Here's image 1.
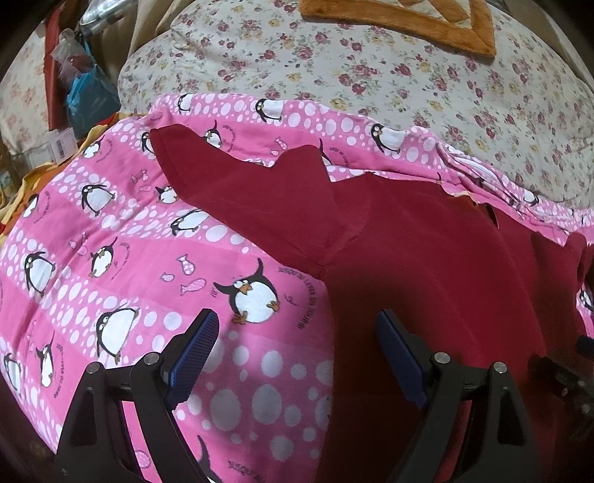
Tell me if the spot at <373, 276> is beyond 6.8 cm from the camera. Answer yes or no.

Yes

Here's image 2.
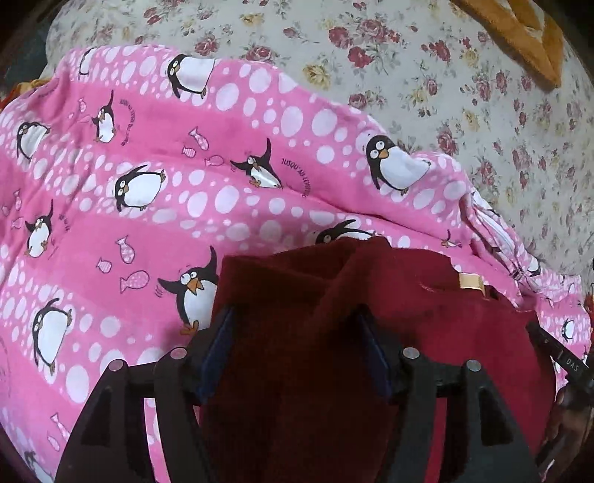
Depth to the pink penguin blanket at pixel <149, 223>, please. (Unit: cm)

~14.5 cm

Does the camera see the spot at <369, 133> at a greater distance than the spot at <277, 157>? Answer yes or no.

No

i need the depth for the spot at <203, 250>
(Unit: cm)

~14.5 cm

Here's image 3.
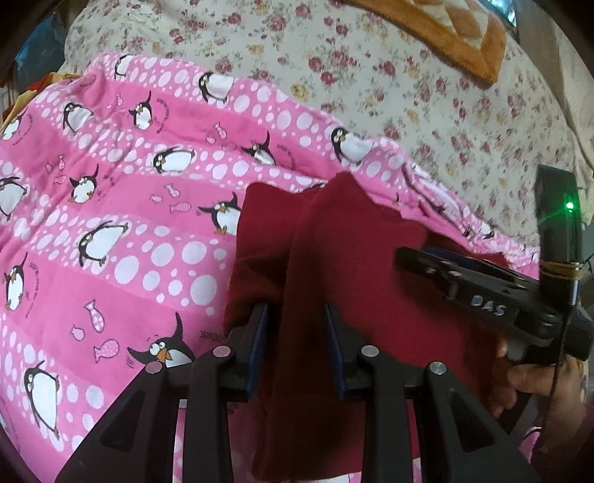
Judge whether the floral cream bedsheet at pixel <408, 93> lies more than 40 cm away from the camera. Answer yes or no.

No

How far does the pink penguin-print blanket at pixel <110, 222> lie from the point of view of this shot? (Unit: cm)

~15.2 cm

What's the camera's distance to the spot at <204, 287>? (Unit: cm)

~14.8 cm

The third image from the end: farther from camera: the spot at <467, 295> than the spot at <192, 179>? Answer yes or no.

No

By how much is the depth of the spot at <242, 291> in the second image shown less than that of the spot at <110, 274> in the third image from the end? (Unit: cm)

6.4 cm

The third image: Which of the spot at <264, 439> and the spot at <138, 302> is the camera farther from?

The spot at <138, 302>

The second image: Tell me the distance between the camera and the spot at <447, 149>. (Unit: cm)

~17.2 cm

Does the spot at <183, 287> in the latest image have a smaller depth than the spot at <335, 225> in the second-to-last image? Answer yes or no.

Yes

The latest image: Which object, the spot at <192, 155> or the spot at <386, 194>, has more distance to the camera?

The spot at <386, 194>

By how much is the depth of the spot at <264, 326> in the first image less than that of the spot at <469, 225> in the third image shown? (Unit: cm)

16.9 cm

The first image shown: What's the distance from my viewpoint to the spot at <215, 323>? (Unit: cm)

~11.3 cm

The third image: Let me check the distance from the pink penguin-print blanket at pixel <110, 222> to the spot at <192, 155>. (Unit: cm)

~13.5 cm

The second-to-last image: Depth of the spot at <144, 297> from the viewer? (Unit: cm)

~11.4 cm

